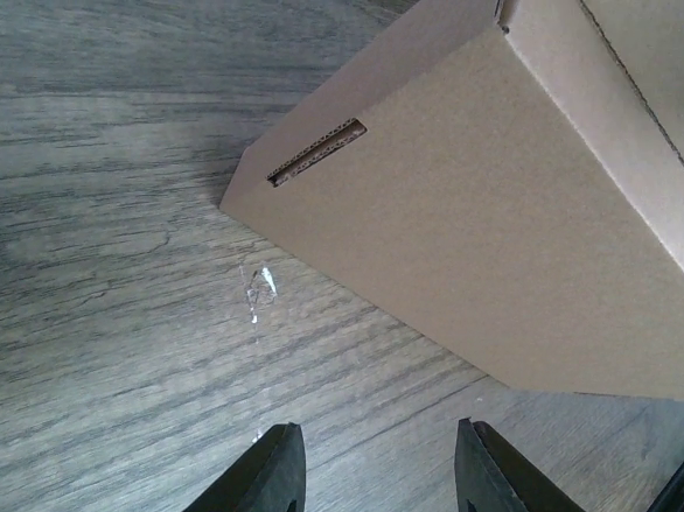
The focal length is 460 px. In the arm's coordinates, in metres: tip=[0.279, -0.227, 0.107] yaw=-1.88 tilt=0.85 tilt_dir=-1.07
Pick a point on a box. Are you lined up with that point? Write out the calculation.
Box: pixel (507, 175)
Spot straight below the gripper: (218, 405)
Gap right in the image ≈ 0.029 m
Gap up in the image ≈ 0.062 m
Image right, in the arm's axes = (cos(yaw), sin(yaw)) = (cos(-1.88), sin(-1.88)) = (-0.304, -0.953)
Image up, in the arm's axes = (-sin(yaw), cos(yaw)) = (0.953, -0.304)
Move = gap right × image right + gap up × image up = 0.029 × (-0.304, -0.953) + 0.062 × (0.953, -0.304) = (0.050, -0.046) m
New position = tip + move = (0.279, -0.227) + (0.050, -0.046) = (0.329, -0.273) m
Distance to move = √(0.050² + (-0.046)²) = 0.068 m
Lined up (within 0.02 m)? 0.068 ≥ 0.02, so no
